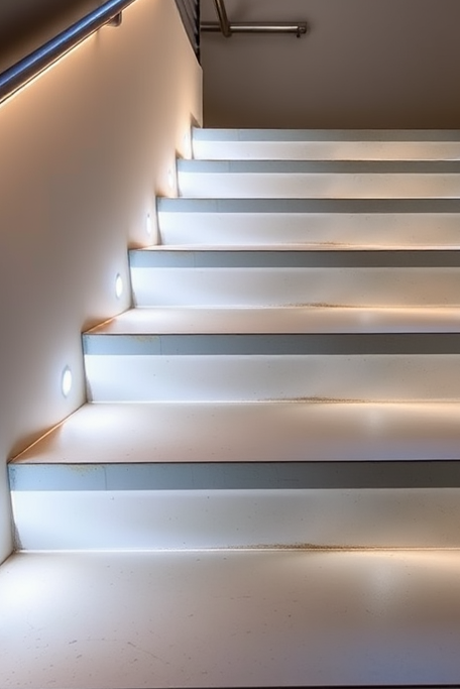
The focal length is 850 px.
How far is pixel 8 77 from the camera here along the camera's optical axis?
1721 millimetres

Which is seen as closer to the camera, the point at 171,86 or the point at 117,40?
the point at 117,40

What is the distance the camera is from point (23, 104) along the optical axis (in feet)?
6.88

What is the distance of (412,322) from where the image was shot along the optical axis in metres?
2.66

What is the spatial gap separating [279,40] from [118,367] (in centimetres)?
333

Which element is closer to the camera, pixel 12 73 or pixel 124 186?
pixel 12 73

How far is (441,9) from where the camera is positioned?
16.5 feet

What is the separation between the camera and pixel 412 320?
2696 millimetres

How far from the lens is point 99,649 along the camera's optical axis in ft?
5.22

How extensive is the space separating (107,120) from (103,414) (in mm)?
1006

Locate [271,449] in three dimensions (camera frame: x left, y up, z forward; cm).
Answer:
(-10, -25, 203)

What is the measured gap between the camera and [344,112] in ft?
17.0

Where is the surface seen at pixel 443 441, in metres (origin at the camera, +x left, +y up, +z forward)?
(-0.53, -0.24, 2.06)

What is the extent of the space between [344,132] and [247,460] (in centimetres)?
259

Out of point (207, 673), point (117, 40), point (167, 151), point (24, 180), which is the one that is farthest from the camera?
point (167, 151)

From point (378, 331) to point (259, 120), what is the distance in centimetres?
309

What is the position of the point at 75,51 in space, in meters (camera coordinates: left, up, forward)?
(0.44, 0.85, 2.48)

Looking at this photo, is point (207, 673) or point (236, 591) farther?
point (236, 591)

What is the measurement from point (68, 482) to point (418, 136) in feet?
9.16

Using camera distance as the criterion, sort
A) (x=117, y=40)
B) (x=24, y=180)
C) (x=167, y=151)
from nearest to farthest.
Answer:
(x=24, y=180), (x=117, y=40), (x=167, y=151)

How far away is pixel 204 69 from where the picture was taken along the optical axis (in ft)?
17.1

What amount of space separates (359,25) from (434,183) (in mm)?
1919

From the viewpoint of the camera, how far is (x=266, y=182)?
374 centimetres
